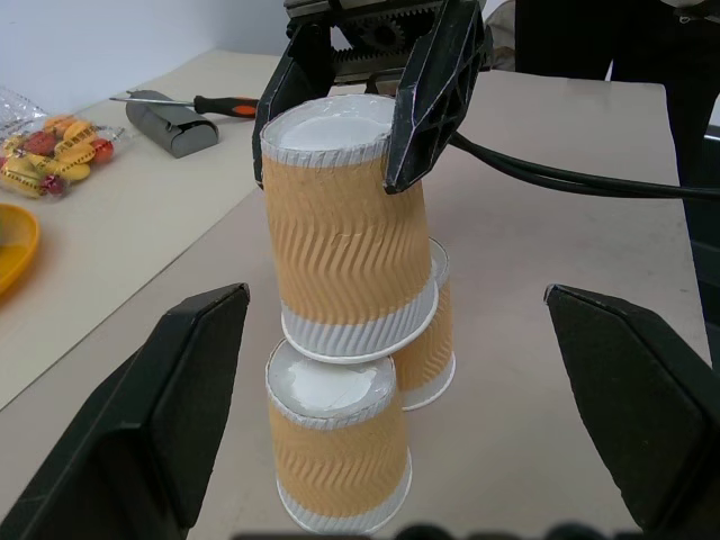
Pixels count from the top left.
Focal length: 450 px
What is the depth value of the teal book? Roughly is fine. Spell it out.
no teal book in view
Find a screwdriver and give the pixel.
column 213, row 104
